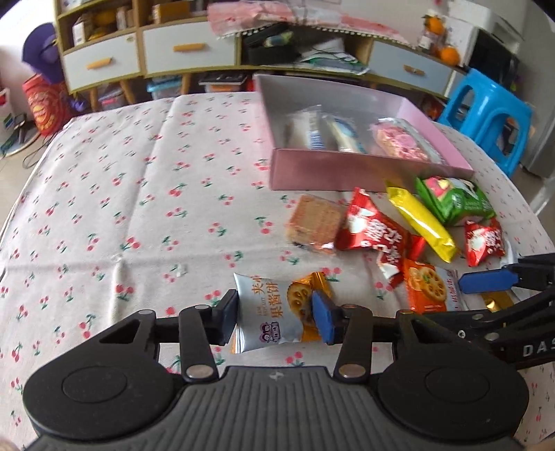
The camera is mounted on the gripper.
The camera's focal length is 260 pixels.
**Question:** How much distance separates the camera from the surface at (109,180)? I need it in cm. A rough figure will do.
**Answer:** Somewhere near 23 centimeters.

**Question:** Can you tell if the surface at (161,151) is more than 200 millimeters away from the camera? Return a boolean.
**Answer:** true

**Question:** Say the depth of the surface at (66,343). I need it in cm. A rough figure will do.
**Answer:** The surface at (66,343) sits about 13 centimeters away.

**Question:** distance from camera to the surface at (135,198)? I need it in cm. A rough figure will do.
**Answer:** Estimated at 22 centimeters.

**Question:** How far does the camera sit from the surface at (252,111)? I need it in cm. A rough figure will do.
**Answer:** It's 33 centimeters away.

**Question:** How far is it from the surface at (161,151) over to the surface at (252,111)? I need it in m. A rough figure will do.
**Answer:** I'd say 0.14 meters.

